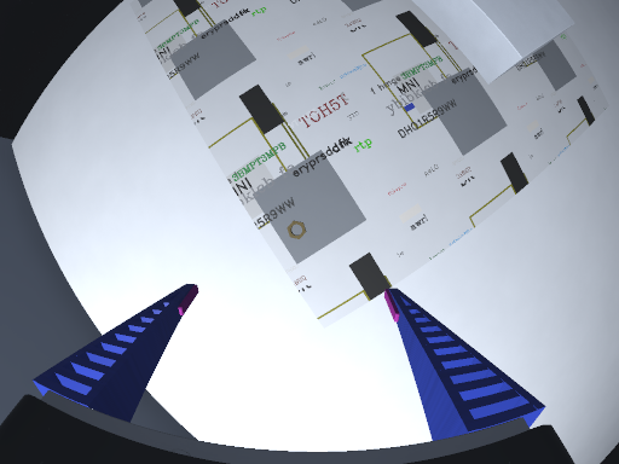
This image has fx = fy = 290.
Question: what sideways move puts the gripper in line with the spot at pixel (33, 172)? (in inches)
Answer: 13.1 left

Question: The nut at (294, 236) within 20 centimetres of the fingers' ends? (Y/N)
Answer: Y.

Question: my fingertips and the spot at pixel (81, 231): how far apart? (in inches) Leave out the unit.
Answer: 9.8

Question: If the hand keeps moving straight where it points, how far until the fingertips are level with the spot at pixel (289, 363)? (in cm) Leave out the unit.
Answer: 6.3

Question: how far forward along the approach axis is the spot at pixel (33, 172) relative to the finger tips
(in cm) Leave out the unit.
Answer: 12.2

